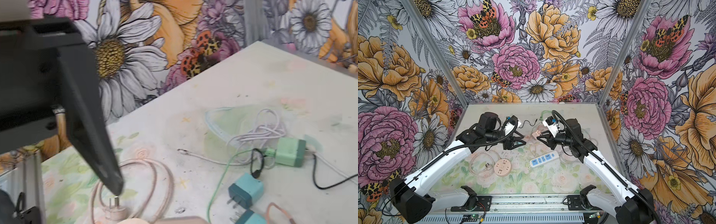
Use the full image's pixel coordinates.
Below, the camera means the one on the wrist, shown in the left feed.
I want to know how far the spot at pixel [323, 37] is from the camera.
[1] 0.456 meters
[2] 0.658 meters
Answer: 2
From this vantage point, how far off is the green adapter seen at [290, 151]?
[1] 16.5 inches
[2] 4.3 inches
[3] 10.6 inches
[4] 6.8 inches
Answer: 1
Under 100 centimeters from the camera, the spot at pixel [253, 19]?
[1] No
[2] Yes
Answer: 2
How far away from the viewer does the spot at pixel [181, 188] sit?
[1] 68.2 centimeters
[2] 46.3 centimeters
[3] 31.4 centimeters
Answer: 2
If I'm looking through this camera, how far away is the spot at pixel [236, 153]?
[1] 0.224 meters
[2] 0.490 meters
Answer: 2
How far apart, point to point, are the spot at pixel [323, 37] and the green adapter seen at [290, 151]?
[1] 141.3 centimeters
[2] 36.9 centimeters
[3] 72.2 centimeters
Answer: 2
